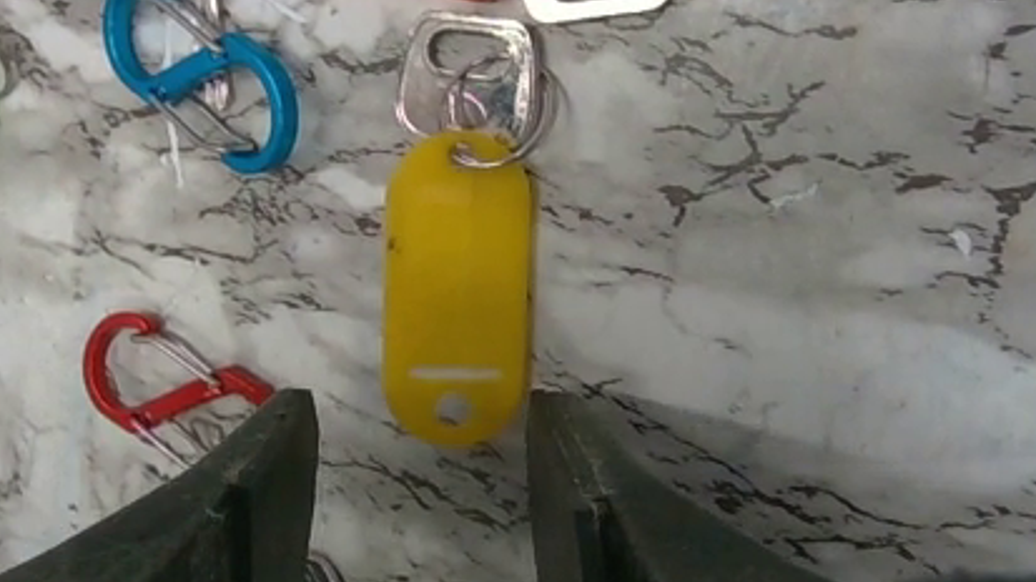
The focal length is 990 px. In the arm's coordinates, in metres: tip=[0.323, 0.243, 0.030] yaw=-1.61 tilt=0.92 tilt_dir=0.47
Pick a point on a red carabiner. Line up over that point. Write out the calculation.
Red carabiner: pixel (214, 382)
Spot straight below the gripper: (443, 401)
Error right in the image ~ -0.052 m
Error up in the image ~ -0.003 m
Image right, in the arm's axes = (cos(yaw), sin(yaw)) = (cos(-1.61), sin(-1.61)) = (-0.039, -0.999)
Image up, in the arm's axes = (-sin(yaw), cos(yaw)) = (0.999, -0.039)
Move = error right * image right + error up * image up = -0.052 * (-0.039, -0.999) + (-0.003) * (0.999, -0.039) = (-0.001, 0.052) m
New position = tip + move = (0.323, 0.243) + (-0.001, 0.052) = (0.322, 0.295) m
Length of the move = sqrt((-0.001)**2 + 0.052**2) = 0.052 m
Lined up before the move (within 0.02 m)? 0.052 >= 0.02, so no
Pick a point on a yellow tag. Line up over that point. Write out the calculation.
Yellow tag: pixel (457, 227)
Spot straight below the gripper: (443, 401)
Error right in the image ~ 0.003 m
Error up in the image ~ 0.027 m
Image right, in the arm's axes = (cos(yaw), sin(yaw)) = (cos(-1.61), sin(-1.61)) = (-0.039, -0.999)
Image up, in the arm's axes = (-sin(yaw), cos(yaw)) = (0.999, -0.039)
Move = error right * image right + error up * image up = 0.003 * (-0.039, -0.999) + 0.027 * (0.999, -0.039) = (0.027, -0.004) m
New position = tip + move = (0.323, 0.243) + (0.027, -0.004) = (0.350, 0.239) m
Length of the move = sqrt(0.027**2 + (-0.004)**2) = 0.027 m
Lined up before the move (within 0.02 m)? 0.027 >= 0.02, so no
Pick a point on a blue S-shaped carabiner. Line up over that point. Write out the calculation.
Blue S-shaped carabiner: pixel (169, 84)
Spot straight below the gripper: (443, 401)
Error right in the image ~ -0.059 m
Error up in the image ~ 0.052 m
Image right, in the arm's axes = (cos(yaw), sin(yaw)) = (cos(-1.61), sin(-1.61)) = (-0.039, -0.999)
Image up, in the arm's axes = (-sin(yaw), cos(yaw)) = (0.999, -0.039)
Move = error right * image right + error up * image up = -0.059 * (-0.039, -0.999) + 0.052 * (0.999, -0.039) = (0.054, 0.057) m
New position = tip + move = (0.323, 0.243) + (0.054, 0.057) = (0.377, 0.300) m
Length of the move = sqrt(0.054**2 + 0.057**2) = 0.079 m
Lined up before the move (within 0.02 m)? 0.079 >= 0.02, so no
